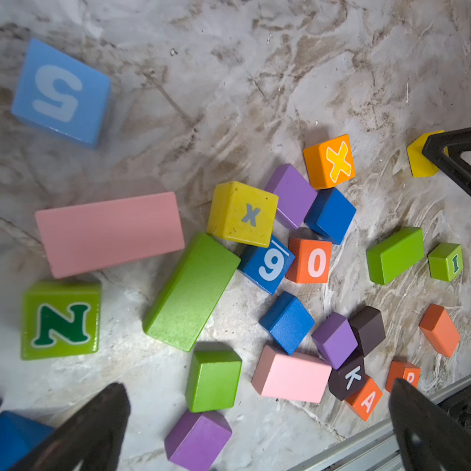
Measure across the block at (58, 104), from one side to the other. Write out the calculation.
Physical span ≈ 3.1 cm
Opposite edges: (49, 130), (75, 60)
Apparent span = sqrt((75 - 49)^2 + (130 - 60)^2) = 75 px
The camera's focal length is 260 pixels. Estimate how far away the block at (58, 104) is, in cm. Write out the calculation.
Depth = focal length * physical span / apparent span = 260 * 3.1 / 75 = 10.7 cm
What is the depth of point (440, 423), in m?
0.07
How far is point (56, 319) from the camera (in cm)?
11.8
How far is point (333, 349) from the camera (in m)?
0.21
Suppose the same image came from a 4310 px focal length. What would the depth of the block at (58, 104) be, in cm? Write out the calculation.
Depth = focal length * physical span / apparent span = 4310 * 3.1 / 75 = 178.1 cm
